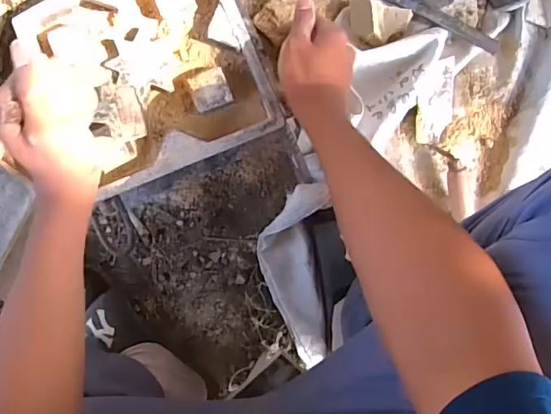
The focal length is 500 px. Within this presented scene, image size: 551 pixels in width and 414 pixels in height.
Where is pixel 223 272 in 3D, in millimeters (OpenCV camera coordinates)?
(-70, 88, 666)

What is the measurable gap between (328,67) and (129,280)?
394 millimetres

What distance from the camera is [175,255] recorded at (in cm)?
66.2

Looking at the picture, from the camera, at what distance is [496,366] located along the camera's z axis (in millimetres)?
262

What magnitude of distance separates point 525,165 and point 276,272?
0.39m

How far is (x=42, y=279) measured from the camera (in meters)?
0.32

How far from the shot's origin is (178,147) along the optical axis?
1.649 feet

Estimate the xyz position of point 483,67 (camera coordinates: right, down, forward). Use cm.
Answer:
(30.4, -19.7, 65.4)

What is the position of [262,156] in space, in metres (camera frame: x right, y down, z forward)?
(-0.016, -0.064, 0.644)

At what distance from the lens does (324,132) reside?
42.9 centimetres

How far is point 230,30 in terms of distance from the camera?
0.49m

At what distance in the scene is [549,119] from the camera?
2.127 feet

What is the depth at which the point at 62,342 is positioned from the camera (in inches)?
12.59

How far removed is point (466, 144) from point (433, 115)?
74mm

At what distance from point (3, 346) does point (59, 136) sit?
15.4 cm

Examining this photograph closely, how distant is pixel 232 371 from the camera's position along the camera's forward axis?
667 mm
